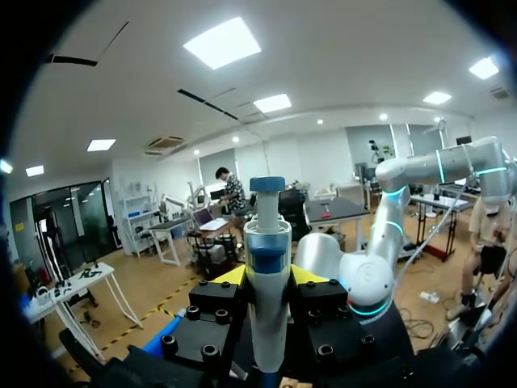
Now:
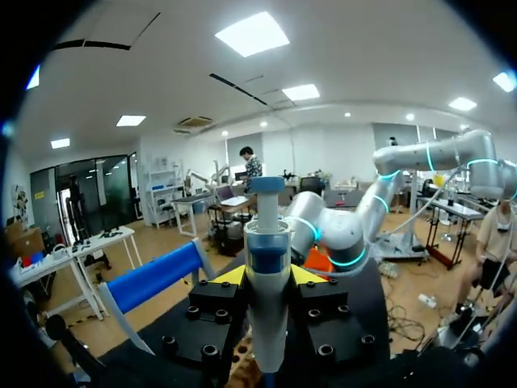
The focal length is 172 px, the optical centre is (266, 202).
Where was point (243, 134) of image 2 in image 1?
[215, 151]
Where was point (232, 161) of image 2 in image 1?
[206, 180]
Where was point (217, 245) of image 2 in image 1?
[202, 271]
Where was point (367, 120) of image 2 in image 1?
[339, 124]
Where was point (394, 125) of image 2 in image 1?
[367, 127]
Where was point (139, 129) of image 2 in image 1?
[110, 153]
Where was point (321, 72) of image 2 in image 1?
[293, 80]
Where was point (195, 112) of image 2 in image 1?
[165, 132]
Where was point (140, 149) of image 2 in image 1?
[112, 175]
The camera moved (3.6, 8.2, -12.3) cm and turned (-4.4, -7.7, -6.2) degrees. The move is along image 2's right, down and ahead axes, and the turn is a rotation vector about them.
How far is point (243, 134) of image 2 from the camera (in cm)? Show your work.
In image 1: (215, 151)
Lens distortion: small
Corrected for the turn = (215, 151) rotated by (4.4, 7.7, 6.2) degrees = (245, 134)
Disparity in x = 245 - 243 = 2 px, too small to triangulate
Estimated depth ~ 578.7 cm
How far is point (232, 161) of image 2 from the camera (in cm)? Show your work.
In image 1: (206, 180)
Lens distortion: small
Corrected for the turn = (206, 180) rotated by (4.4, 7.7, 6.2) degrees = (234, 162)
Disparity in x = 234 - 232 = 2 px, too small to triangulate
Estimated depth ~ 642.9 cm
